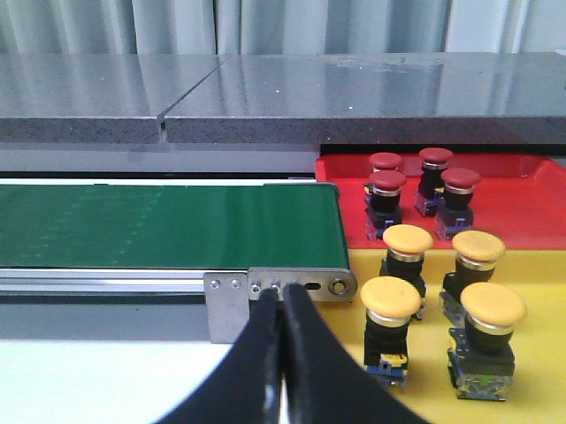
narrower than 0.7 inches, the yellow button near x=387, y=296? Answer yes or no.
no
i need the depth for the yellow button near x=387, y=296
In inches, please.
11.1 inches
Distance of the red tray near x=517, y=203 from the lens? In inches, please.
21.8 inches
